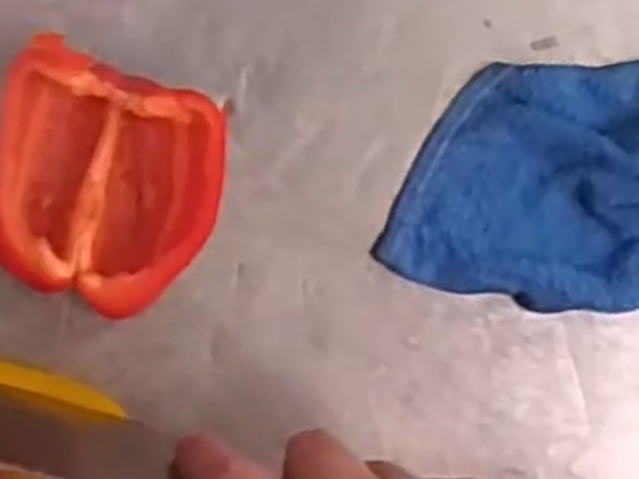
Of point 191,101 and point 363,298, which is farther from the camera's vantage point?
point 363,298

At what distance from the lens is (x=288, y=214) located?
43.0cm

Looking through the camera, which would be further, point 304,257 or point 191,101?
point 304,257

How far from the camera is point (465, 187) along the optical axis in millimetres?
441

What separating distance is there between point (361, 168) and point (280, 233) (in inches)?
1.64

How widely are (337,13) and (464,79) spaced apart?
0.057 meters

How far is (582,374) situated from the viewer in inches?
18.05

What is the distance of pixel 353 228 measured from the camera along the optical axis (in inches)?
17.12

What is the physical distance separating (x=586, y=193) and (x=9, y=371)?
0.239 metres

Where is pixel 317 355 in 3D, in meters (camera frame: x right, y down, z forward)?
(-0.002, 0.046, 0.434)

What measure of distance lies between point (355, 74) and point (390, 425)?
0.462 ft

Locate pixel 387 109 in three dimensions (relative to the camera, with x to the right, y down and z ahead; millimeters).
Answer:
(26, -53, 435)

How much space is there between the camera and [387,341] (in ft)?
1.436

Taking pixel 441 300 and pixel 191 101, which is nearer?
pixel 191 101

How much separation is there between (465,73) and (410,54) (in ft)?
0.076

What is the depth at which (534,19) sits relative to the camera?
0.452 meters

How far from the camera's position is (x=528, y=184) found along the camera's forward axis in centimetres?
45.0

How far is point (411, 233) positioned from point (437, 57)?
72mm

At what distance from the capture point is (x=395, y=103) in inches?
17.16

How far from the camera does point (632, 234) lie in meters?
0.454

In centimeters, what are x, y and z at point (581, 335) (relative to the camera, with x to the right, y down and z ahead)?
(10.2, 3.8, 45.9)
